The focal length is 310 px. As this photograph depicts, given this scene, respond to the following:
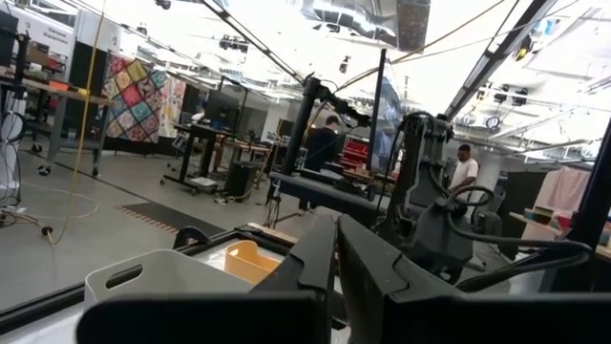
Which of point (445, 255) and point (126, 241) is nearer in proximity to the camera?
point (445, 255)

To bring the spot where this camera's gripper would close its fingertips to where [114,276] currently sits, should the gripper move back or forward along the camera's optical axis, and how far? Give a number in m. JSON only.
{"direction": "forward", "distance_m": 0.263}

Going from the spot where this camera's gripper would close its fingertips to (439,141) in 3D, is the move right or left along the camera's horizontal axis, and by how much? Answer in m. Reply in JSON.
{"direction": "right", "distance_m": 0.215}

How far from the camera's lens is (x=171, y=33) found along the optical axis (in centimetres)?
533.4

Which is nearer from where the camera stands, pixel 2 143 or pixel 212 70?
pixel 2 143

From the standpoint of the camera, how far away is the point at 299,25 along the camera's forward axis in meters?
4.28

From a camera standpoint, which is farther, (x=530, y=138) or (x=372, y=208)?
(x=530, y=138)

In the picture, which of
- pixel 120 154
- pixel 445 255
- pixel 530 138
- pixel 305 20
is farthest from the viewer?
pixel 120 154

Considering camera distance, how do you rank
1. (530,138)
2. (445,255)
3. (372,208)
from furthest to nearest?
1. (530,138)
2. (372,208)
3. (445,255)

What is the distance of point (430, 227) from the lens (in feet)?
1.17

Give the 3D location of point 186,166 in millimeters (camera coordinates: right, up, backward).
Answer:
(-1768, 118, -4490)

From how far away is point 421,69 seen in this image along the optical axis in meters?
4.21

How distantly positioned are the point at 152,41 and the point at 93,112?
1996 millimetres

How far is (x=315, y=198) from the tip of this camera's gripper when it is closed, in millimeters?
1018

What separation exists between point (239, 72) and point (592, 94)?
5148 millimetres

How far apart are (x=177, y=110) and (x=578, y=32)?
19.509 feet

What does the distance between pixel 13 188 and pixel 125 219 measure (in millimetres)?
935

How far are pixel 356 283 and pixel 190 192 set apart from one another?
15.121ft

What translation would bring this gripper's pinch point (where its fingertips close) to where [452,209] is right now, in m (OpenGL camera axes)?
(0.160, -0.022, -0.254)

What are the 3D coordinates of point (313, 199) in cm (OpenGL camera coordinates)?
(2.0, -8.9, -113.0)

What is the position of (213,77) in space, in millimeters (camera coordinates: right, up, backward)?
(-1671, 1707, -5434)

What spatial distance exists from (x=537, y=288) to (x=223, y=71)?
18.128 feet

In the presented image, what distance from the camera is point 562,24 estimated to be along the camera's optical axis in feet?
10.52

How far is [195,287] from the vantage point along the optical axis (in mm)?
435

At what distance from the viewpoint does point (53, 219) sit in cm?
251.9

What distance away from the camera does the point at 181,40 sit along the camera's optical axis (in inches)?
210.03

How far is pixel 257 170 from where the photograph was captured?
488.1cm
